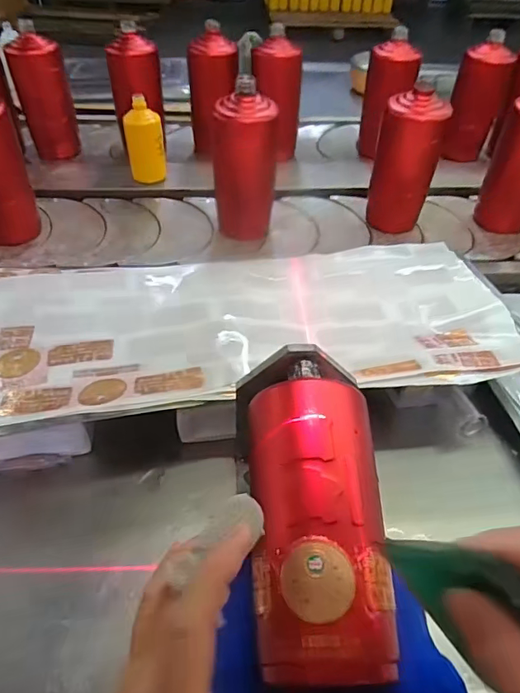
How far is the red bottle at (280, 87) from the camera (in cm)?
78.0
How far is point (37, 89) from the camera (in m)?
0.75
